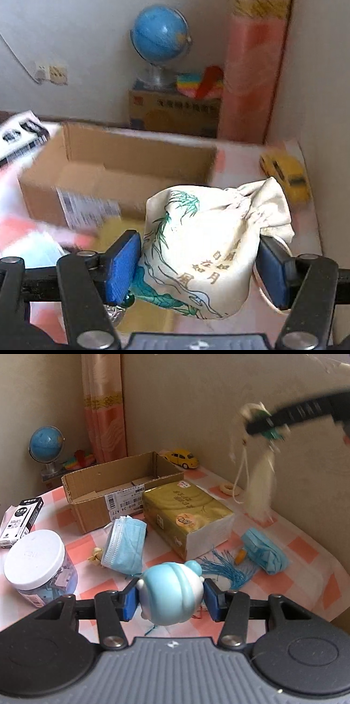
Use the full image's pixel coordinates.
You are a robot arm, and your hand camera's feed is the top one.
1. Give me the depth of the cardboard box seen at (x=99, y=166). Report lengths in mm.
roughly 515 mm
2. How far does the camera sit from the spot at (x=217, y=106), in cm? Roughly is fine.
roughly 114 cm
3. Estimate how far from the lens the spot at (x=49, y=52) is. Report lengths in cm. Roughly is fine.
roughly 138 cm
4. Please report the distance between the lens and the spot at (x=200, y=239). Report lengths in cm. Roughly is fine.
roughly 13 cm
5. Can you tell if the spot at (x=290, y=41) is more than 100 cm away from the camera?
no
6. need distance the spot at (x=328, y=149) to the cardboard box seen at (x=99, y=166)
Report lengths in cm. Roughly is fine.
roughly 33 cm
